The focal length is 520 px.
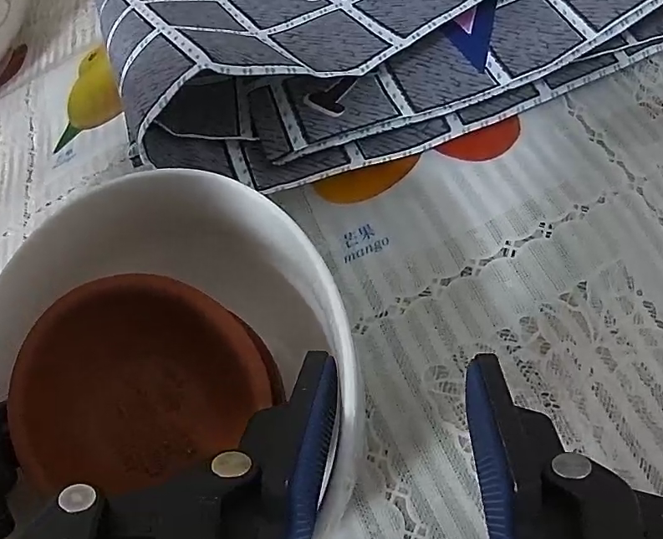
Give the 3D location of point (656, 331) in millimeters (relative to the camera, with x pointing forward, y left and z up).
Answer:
(140, -102, -21)

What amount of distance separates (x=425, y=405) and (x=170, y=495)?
9.4 centimetres

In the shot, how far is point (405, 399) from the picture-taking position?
153 millimetres

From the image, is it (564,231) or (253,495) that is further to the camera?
(564,231)

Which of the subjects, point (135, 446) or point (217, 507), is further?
point (135, 446)

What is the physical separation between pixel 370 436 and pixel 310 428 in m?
0.07

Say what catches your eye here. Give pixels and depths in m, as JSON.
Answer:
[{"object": "brown clay bowl", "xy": [140, 379], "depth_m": 0.128}, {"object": "plain white bowl", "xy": [158, 218], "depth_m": 0.141}, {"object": "folded grey checked cloth", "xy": [415, 1], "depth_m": 0.187}]

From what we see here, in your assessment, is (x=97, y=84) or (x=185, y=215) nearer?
(x=185, y=215)

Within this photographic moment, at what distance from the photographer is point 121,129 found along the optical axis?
240 mm

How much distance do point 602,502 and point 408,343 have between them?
0.10m

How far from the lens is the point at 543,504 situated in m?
0.07

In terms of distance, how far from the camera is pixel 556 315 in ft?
0.49

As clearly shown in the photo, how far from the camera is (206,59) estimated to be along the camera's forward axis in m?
0.14

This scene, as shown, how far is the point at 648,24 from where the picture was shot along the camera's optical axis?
16.4 cm

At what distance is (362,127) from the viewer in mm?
172

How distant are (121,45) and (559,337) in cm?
19.0

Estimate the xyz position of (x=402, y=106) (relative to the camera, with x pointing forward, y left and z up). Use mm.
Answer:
(175, -24, 57)

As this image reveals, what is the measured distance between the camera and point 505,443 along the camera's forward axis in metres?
0.08
